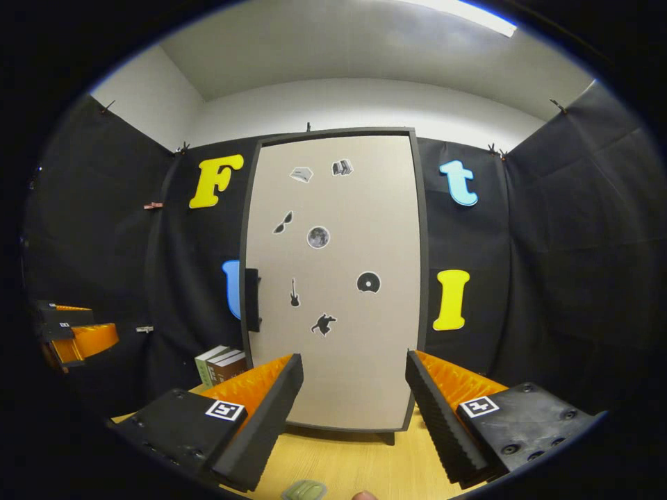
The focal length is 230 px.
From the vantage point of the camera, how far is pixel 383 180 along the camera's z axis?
43.0 centimetres

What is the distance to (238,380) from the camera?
9.7cm

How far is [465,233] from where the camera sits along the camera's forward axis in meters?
0.981

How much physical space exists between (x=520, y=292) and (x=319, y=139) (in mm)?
969

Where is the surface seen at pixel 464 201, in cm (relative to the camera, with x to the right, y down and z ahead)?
(65.0, -28.0, 95.2)

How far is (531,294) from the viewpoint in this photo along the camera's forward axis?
23.49 inches

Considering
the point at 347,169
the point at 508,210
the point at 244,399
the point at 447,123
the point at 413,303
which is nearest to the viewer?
the point at 244,399

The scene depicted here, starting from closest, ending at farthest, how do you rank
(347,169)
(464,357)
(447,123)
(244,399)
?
1. (244,399)
2. (347,169)
3. (464,357)
4. (447,123)

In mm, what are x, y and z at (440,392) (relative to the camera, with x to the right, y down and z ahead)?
(51, 80, 78)

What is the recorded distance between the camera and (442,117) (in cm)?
115.9

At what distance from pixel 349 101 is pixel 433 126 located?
59.5 cm

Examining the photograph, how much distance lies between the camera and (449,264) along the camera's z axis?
1008 mm

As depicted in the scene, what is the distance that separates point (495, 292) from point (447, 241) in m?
0.390

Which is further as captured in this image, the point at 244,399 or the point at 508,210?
the point at 508,210

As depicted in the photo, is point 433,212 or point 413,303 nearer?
point 413,303

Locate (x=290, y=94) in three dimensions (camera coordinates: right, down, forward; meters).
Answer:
(-0.302, -1.151, 1.102)

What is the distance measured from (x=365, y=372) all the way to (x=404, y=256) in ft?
0.916

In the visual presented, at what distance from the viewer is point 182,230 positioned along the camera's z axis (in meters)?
0.913

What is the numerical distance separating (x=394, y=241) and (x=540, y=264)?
665 mm

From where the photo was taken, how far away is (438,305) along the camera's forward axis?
1026 mm

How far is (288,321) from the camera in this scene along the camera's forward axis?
0.429 metres

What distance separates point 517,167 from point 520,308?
27.87 inches
